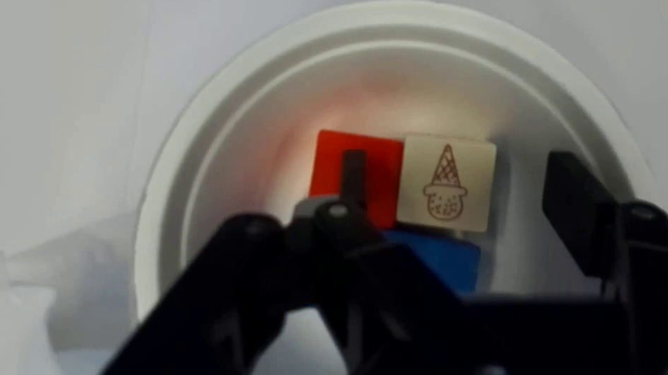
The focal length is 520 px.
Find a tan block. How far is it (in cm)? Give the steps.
Location: (449, 163)
Opposite edges: (401, 178), (491, 188)
Apparent span = √((491 − 401)² + (188 − 178)²) = 91 px
Real span ≈ 3.2 cm
Depth = focal length × real span / apparent span = 520 × 3.2 / 91 = 18.3 cm
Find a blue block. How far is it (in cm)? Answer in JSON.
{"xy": [449, 255], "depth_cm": 17.8}
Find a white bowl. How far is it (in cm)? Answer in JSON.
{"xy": [395, 68], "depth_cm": 18.0}
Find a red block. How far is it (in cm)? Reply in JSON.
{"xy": [382, 149], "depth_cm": 18.4}
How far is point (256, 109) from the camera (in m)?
0.18
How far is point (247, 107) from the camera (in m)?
0.17
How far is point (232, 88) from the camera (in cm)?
16.8
